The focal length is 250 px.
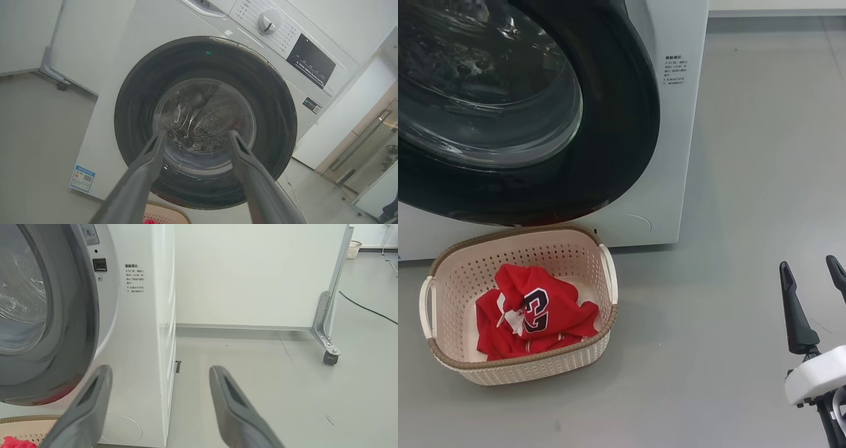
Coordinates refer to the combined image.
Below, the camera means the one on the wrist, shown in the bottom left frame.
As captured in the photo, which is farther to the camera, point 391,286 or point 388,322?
point 391,286

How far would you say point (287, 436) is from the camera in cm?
68.4

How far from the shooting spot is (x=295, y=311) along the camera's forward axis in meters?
1.09

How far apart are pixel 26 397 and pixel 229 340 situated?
88.6 cm

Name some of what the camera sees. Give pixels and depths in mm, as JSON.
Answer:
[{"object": "white partition", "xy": [257, 244], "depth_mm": 956}]

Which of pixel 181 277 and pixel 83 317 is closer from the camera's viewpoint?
pixel 83 317

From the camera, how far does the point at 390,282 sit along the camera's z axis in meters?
2.04

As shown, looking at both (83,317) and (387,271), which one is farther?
(387,271)

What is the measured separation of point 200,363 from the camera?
98.0cm

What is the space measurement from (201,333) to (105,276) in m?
0.83

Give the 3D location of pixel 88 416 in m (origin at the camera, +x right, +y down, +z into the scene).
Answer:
(-0.036, 0.026, 0.074)

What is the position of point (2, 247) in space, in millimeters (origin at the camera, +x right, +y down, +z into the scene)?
(-335, -156, 388)

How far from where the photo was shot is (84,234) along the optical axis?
370 millimetres

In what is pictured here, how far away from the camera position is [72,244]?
0.956 ft

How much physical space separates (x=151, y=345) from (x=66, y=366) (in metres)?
0.15

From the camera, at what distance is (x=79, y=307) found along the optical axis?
32.7cm

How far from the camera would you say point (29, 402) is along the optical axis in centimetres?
41.0

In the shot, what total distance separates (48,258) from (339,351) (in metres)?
0.99
